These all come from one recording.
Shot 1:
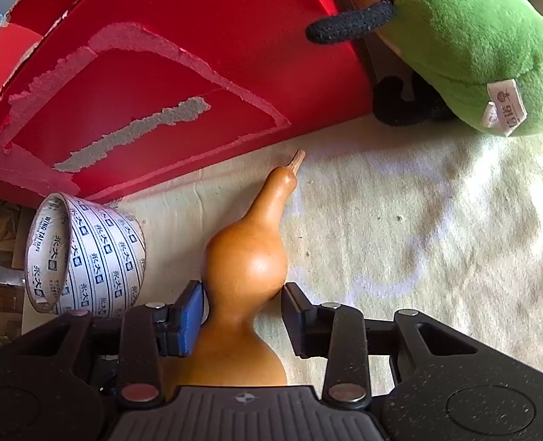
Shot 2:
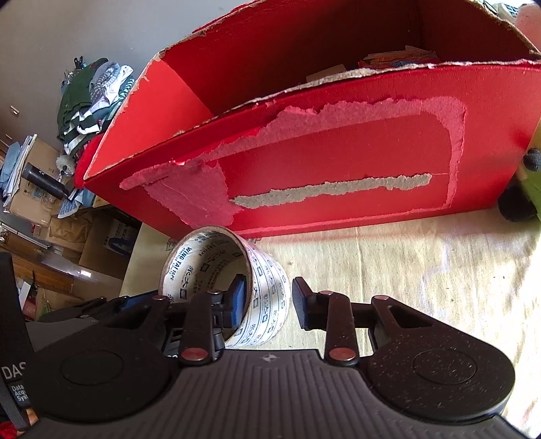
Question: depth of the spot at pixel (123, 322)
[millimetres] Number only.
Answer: 68

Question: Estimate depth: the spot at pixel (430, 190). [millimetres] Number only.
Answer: 127

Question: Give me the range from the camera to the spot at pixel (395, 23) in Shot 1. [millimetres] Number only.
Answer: 108

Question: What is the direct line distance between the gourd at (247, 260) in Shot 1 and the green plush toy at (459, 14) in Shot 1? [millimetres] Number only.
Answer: 114

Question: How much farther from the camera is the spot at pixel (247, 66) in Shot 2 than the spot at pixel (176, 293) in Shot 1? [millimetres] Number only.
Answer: 43

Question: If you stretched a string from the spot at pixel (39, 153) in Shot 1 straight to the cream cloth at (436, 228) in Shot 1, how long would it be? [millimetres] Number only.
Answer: 210

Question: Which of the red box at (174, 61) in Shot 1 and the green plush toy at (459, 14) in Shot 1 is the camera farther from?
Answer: red box

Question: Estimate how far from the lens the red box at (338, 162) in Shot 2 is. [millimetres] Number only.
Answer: 115

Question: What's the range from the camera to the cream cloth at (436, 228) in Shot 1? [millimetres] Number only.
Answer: 138

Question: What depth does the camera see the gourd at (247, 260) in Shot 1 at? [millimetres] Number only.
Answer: 126

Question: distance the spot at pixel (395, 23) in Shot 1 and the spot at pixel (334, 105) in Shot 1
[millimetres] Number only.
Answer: 54

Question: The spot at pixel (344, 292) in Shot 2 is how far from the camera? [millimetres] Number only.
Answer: 168

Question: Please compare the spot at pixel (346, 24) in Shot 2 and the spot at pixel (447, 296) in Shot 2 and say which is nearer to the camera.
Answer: spot at pixel (447, 296) in Shot 2

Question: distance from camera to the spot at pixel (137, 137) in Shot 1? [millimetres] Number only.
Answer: 168

